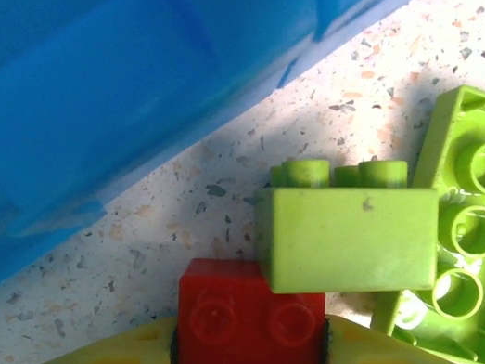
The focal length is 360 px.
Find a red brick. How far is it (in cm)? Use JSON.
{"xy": [248, 327], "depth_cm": 7.6}
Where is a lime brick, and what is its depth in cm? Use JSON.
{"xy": [348, 238], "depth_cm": 6.5}
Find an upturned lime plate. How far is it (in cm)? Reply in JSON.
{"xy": [476, 224], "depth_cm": 9.1}
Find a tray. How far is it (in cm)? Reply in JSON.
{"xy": [87, 104], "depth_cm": 3.8}
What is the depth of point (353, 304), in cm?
9.9
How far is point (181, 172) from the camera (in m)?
0.094
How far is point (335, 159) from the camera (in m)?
0.096
